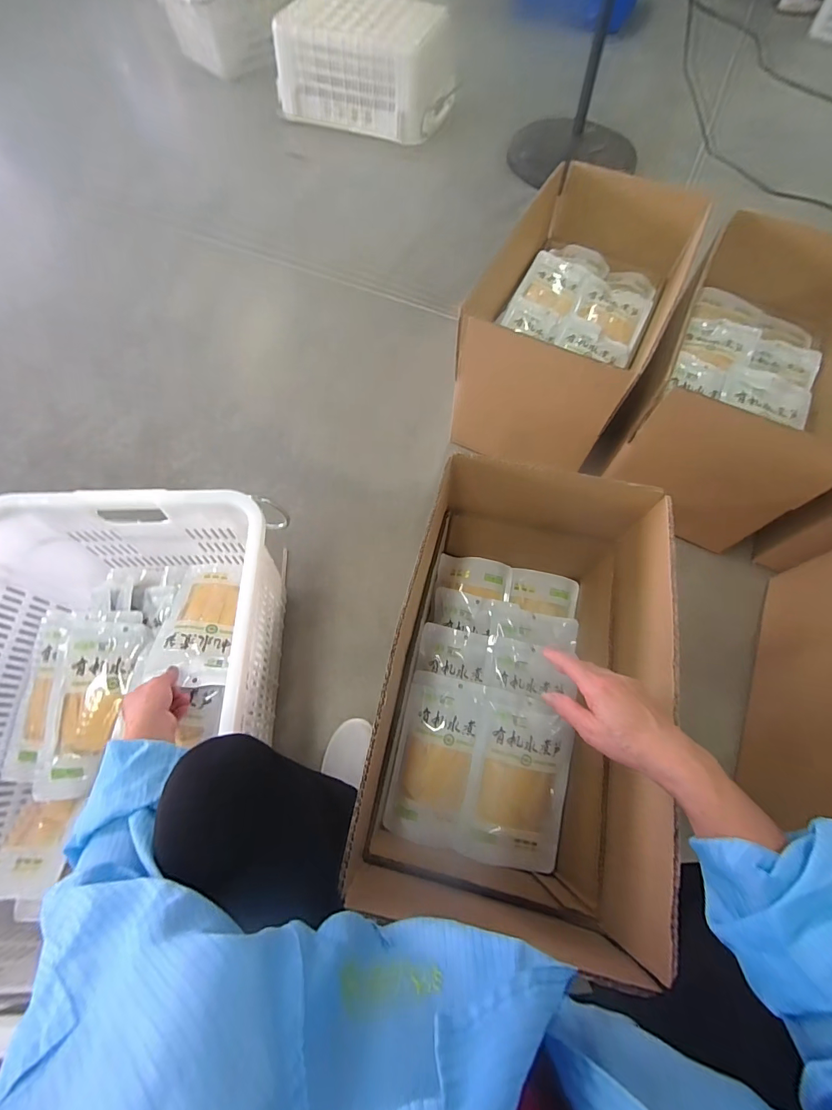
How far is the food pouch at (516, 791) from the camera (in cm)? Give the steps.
Endpoints: (531, 698), (501, 866)
True size ≈ 27.6 cm
Size in pixels = √((531 − 501)² + (866 − 698)²) = 171 px
Focal length ≈ 430 px
Depth = focal length × true size / size in pixels = 430 × 27.6 / 171 = 69.4 cm
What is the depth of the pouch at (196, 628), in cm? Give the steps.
Endpoints: (206, 567), (187, 689)
True size ≈ 20.2 cm
Size in pixels = √((206 − 187)² + (689 − 567)²) = 123 px
Depth = focal length × true size / size in pixels = 430 × 20.2 / 123 = 70.6 cm
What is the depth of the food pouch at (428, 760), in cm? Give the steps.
Endpoints: (451, 678), (418, 843)
True size ≈ 27.5 cm
Size in pixels = √((451 − 418)² + (843 − 678)²) = 168 px
Depth = focal length × true size / size in pixels = 430 × 27.5 / 168 = 70.4 cm
